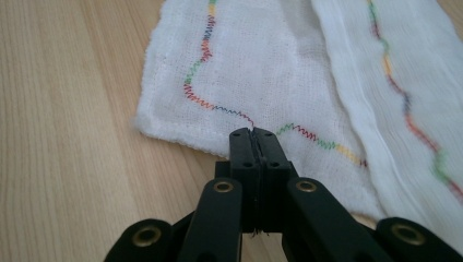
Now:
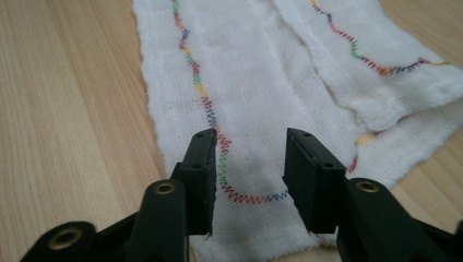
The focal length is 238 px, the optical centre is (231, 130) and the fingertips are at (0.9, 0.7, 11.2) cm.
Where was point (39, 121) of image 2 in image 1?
[61, 123]
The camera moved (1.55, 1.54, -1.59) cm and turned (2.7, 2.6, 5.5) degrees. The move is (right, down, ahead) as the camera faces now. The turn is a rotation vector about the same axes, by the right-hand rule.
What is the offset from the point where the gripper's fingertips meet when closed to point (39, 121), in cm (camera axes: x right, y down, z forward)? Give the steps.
Same point in image 1: (61, 123)
Lens distortion: small
With the camera's turn undone = (61, 123) rotated by (-2.7, -2.6, -5.5) degrees = (45, 152)
Parallax in y = 152 - 121 = 31 px
Pixels from centre = 152 - 130 = 22 px
Depth = (focal length × move down - pixels from centre × move ahead) / parallax = (238 × 1.54 - 22 × (-1.59)) / 31 = (366.52 - (-34.98)) / 31 = 401.5 / 31 = 13.0 cm
Right of the camera = (x - centre x) × depth / focal length = (39 - 231) × 13.0 / 238 = -10.5 cm
Down from the camera = (y - centre y) × depth / focal length = (121 - 130) × 13.0 / 238 = -0.5 cm
Offset = (right, down, depth) - fingertips = (-10.5, -0.5, 13.0) - (0.9, 0.7, 11.2) = (-11.4, -1.2, 1.8) cm
Would closing now pinch that exact spot? no
